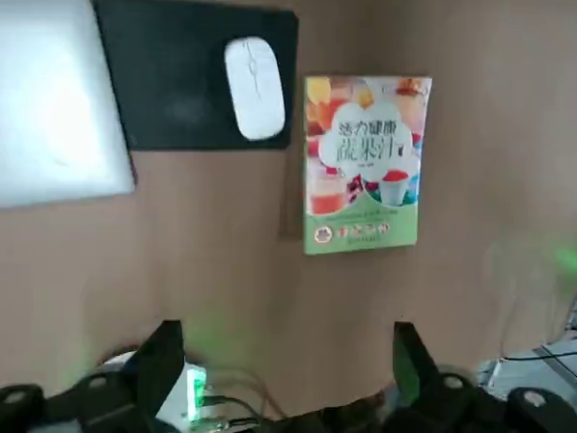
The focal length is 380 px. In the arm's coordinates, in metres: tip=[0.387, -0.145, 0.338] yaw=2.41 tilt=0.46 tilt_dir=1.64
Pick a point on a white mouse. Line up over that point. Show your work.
White mouse: at (252, 67)
Where the gripper would land: (212, 135)
Error right in the image: about 0.050 m
Error up in the image: about 0.077 m
Image right, in the arm's axes = (cos(yaw), sin(yaw)) = (cos(2.41), sin(2.41)) = (-0.744, 0.668)
Image up, in the arm's axes = (-sin(yaw), cos(yaw)) = (-0.668, -0.744)
Move = error right * image right + error up * image up = 0.050 * (-0.744, 0.668) + 0.077 * (-0.668, -0.744) = (-0.089, -0.024) m
Goal = tip + move = (0.387, -0.145) + (-0.089, -0.024) = (0.298, -0.169) m
Length of the move = sqrt((-0.089)^2 + (-0.024)^2) = 0.092 m
Lined up before the move (within 0.02 m)? 0.092 >= 0.02, so no
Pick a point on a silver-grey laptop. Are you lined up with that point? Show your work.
Silver-grey laptop: at (63, 146)
Where the gripper would land: (212, 135)
Error right in the image: about -0.158 m
Error up in the image: about 0.004 m
Image right, in the arm's axes = (cos(yaw), sin(yaw)) = (cos(2.41), sin(2.41)) = (-0.744, 0.668)
Image up, in the arm's axes = (-sin(yaw), cos(yaw)) = (-0.668, -0.744)
Move = error right * image right + error up * image up = -0.158 * (-0.744, 0.668) + 0.004 * (-0.668, -0.744) = (0.115, -0.109) m
Goal = tip + move = (0.387, -0.145) + (0.115, -0.109) = (0.502, -0.254) m
Length of the move = sqrt(0.115^2 + (-0.109)^2) = 0.158 m
Lined up (within 0.02 m)? 0.158 >= 0.02, so no
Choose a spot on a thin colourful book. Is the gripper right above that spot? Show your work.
Thin colourful book: at (363, 120)
Where the gripper would land: (212, 135)
Error right in the image: about 0.194 m
Error up in the image: about 0.004 m
Image right, in the arm's axes = (cos(yaw), sin(yaw)) = (cos(2.41), sin(2.41)) = (-0.744, 0.668)
Image up, in the arm's axes = (-sin(yaw), cos(yaw)) = (-0.668, -0.744)
Move = error right * image right + error up * image up = 0.194 * (-0.744, 0.668) + 0.004 * (-0.668, -0.744) = (-0.147, 0.127) m
Goal = tip + move = (0.387, -0.145) + (-0.147, 0.127) = (0.240, -0.018) m
Length of the move = sqrt((-0.147)^2 + 0.127^2) = 0.194 m
Lined up (within 0.02 m)? 0.194 >= 0.02, so no
